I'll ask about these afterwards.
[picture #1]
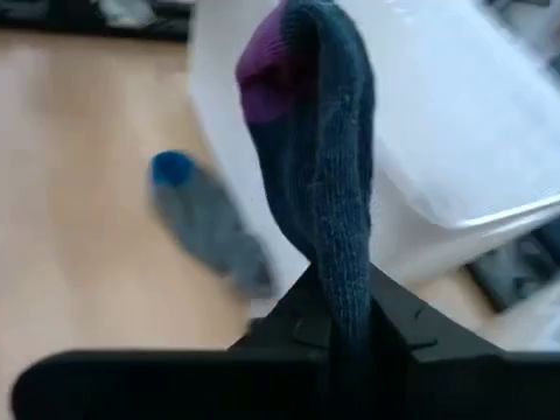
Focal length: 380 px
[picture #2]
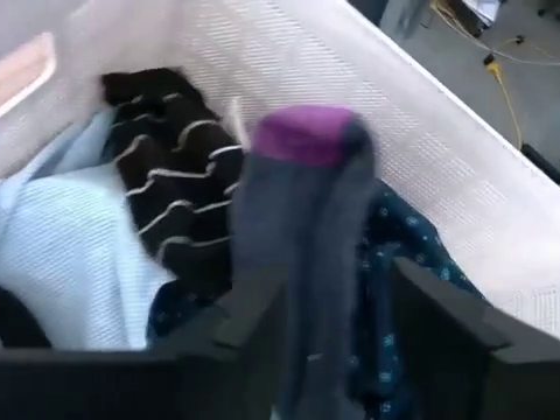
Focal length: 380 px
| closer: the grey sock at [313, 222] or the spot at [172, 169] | grey sock at [313, 222] |
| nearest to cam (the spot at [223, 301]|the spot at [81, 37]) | spot at [223, 301] |
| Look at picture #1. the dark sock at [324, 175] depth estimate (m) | 0.081 |
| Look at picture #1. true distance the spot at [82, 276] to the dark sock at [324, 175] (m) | 0.299 |
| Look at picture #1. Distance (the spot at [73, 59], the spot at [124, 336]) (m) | 0.328 |
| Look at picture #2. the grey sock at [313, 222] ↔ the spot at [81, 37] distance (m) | 0.137 |
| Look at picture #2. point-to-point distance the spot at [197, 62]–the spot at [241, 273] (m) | 0.179 |
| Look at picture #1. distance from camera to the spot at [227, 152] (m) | 0.397 |
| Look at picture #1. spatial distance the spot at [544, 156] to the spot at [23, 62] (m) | 0.565 |
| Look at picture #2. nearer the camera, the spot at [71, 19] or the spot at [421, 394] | spot at [421, 394] |
